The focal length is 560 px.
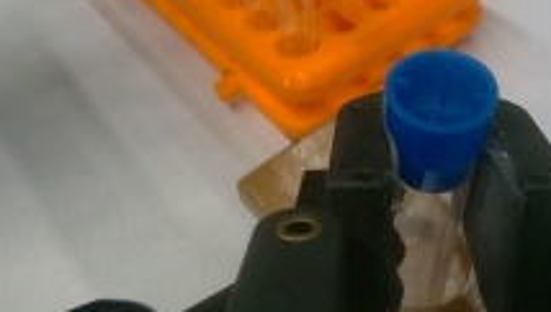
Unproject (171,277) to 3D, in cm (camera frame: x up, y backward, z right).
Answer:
(-4.6, -22.8, -3.8)

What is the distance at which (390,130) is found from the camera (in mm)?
71

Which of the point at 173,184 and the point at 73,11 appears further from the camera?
the point at 73,11

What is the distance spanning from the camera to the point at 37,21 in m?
0.347

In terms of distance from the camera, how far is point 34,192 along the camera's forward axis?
0.873 feet

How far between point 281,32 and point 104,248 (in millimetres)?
112

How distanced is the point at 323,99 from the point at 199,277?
8.5 centimetres

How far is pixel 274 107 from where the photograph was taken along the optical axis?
24.3 centimetres

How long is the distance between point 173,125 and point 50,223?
0.217 feet

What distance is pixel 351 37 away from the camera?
8.88 inches

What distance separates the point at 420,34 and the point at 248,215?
10.8 centimetres

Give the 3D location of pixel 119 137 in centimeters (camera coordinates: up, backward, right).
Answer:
(0.9, -27.9, -7.1)

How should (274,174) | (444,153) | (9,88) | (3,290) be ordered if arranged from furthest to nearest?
(9,88) → (3,290) → (274,174) → (444,153)

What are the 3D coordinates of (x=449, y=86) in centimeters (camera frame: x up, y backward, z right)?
(0.9, -7.0, 2.3)

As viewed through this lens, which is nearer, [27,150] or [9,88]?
[27,150]

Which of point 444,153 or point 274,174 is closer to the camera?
point 444,153

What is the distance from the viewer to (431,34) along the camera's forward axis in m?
0.253

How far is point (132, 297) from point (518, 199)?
7.27 inches

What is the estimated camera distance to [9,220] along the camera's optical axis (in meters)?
0.258

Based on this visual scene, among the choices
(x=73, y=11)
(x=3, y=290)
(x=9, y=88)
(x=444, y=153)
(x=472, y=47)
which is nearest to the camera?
(x=444, y=153)

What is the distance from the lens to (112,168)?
0.267 meters

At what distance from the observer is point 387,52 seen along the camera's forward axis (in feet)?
0.756

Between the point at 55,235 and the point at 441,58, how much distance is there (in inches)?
8.46
